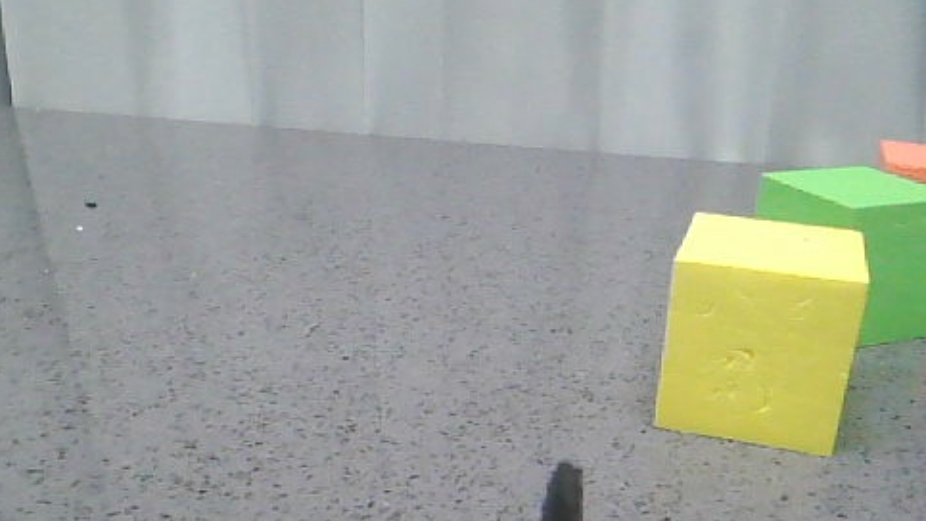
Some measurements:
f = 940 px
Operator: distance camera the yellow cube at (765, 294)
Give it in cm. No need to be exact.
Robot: Roughly 29 centimetres.
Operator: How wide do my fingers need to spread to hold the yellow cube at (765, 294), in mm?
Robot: The yellow cube at (765, 294): about 58 millimetres.
